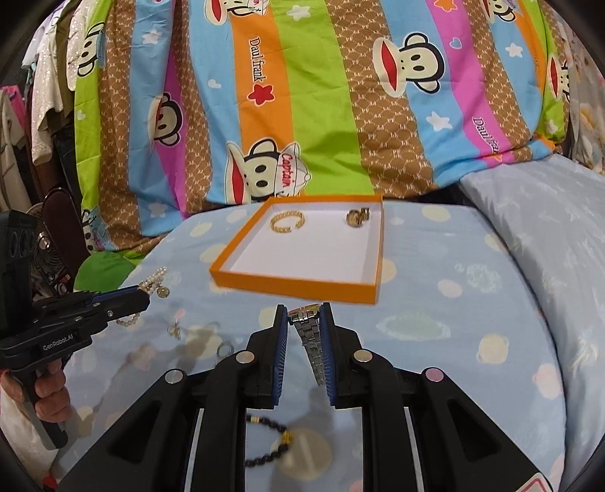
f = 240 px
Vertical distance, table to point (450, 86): 9in.
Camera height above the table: 8in.
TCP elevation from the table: 4in.
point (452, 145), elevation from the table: 3in.
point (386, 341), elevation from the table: 0in.
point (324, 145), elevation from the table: 3in.
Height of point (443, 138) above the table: 3in.
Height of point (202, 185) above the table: 2in.
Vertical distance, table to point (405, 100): 7in.
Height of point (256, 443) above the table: 0in.
